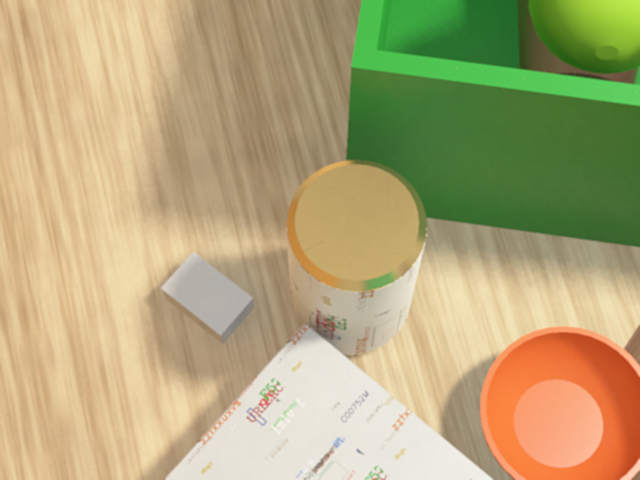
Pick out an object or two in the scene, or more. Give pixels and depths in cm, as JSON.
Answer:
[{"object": "can", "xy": [354, 253], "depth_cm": 59.6}]

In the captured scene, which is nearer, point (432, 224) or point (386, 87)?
point (386, 87)

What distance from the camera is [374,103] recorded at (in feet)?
1.987

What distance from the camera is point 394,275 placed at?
594 millimetres

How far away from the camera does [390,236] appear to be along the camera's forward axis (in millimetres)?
599

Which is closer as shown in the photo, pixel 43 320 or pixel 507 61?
pixel 43 320

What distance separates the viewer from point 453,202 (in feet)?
2.314

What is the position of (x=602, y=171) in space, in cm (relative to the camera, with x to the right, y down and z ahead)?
(14.0, -3.4, 63.9)

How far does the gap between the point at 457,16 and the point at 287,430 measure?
0.283 metres

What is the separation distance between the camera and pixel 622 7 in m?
0.610

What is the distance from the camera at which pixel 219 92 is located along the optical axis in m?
0.759

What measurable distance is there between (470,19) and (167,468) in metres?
0.319

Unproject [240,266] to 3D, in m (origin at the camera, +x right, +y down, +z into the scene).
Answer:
(-0.045, 0.015, 0.722)

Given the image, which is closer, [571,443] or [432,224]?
[571,443]

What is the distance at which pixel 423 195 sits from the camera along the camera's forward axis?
0.702 meters

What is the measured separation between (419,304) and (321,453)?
0.389 ft

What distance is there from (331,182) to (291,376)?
0.106m

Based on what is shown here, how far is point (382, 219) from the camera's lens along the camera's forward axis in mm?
602
